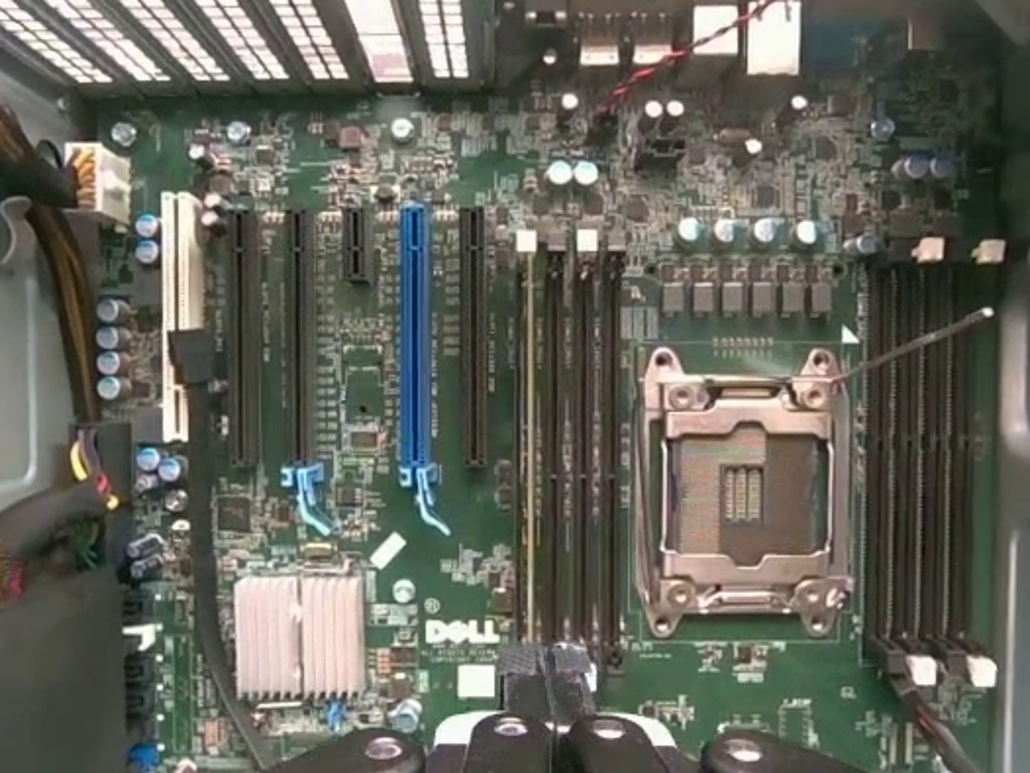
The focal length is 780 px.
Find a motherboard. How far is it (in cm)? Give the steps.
Location: (383, 283)
Edge pixels: (106, 411), (991, 424)
Size in the image = sqrt((991 - 106)^2 + (424 - 411)^2) = 885 px
Real size: about 31.9 cm
Distance from the camera = focal length * real size / size in the image = 780 * 31.9 / 885 = 28.1 cm
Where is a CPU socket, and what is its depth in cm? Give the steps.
Location: (744, 516)
Edge pixels: (743, 377), (743, 613)
Size in the image = 613 - 377 = 236 px
Real size: about 8.3 cm
Distance from the camera = focal length * real size / size in the image = 780 * 8.3 / 236 = 27.4 cm
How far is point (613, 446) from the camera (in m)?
0.273
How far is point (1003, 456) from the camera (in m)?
0.272
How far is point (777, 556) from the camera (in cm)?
27.2
